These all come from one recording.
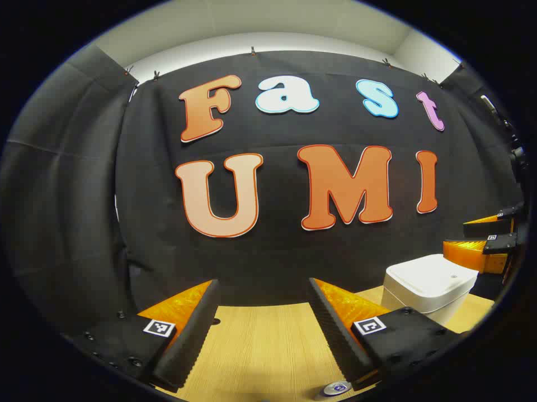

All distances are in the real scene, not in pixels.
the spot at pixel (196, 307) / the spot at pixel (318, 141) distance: 62.2 cm
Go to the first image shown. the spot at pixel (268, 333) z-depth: 42.9 cm
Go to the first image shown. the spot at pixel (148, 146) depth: 55.2 cm
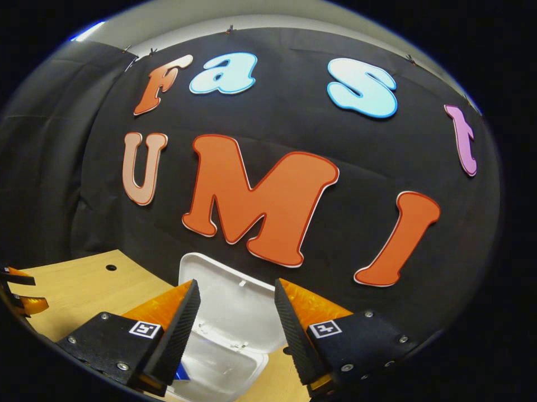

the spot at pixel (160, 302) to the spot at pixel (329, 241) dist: 36.2 cm
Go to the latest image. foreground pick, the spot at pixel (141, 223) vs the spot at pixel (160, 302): The spot at pixel (160, 302)
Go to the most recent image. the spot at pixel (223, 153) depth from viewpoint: 40.7 cm
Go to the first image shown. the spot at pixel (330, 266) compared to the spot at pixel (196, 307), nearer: The spot at pixel (196, 307)
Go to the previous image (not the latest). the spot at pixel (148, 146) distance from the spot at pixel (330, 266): 86.5 cm
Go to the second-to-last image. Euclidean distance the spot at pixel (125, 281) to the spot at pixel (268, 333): 55.6 cm
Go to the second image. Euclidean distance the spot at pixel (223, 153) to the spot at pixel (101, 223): 65.2 cm
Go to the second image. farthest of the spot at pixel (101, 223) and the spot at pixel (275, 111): The spot at pixel (101, 223)
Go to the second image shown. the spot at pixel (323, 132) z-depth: 35.2 cm
